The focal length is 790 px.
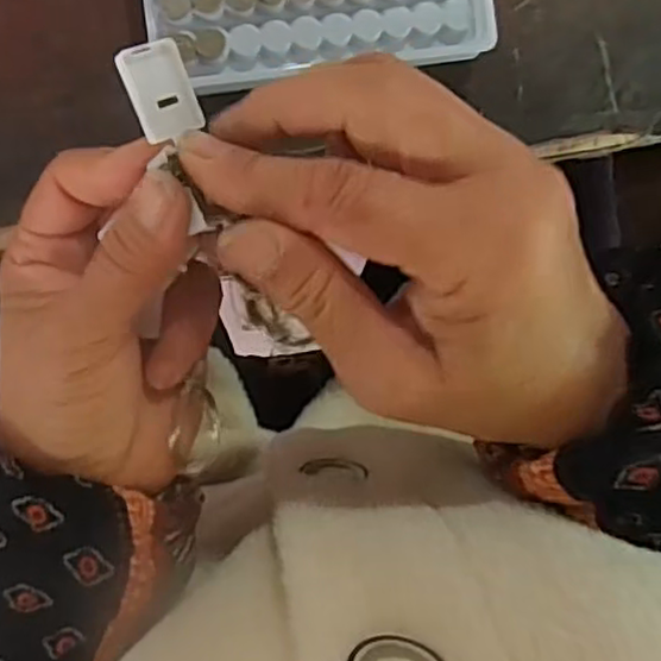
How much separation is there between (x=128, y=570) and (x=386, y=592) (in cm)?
7.8

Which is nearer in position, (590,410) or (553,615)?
(553,615)

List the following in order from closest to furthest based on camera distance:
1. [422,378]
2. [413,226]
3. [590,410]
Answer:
[413,226]
[422,378]
[590,410]

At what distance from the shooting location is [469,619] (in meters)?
0.213

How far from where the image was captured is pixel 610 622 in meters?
0.209

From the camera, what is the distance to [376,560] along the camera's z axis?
9.10 inches

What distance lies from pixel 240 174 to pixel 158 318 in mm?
67

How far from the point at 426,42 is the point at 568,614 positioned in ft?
0.654

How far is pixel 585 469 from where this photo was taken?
24.6cm

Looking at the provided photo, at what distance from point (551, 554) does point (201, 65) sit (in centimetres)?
19.5

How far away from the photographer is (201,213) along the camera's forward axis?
21.5cm

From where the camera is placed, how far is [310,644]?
0.214 m

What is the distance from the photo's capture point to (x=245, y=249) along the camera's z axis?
20.3cm

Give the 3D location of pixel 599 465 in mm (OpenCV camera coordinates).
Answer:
(73, 36, 244)

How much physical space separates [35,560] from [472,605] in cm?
12.3

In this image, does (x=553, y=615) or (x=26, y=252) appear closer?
(x=553, y=615)

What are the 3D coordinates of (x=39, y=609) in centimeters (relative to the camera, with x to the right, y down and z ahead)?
(-8.9, 8.4, 24.1)

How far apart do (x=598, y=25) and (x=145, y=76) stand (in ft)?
0.692

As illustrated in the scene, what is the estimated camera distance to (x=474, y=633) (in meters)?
0.210

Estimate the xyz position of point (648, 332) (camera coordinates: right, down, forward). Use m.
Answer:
(0.088, -0.001, 0.245)

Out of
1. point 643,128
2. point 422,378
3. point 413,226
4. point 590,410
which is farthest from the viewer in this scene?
point 643,128

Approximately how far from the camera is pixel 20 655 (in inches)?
9.73
